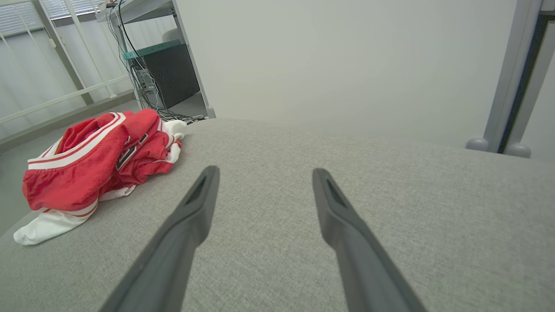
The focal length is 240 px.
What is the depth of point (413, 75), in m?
0.524
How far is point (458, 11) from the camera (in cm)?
42.6
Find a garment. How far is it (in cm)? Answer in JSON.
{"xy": [95, 164], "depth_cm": 30.3}
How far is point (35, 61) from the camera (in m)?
2.102
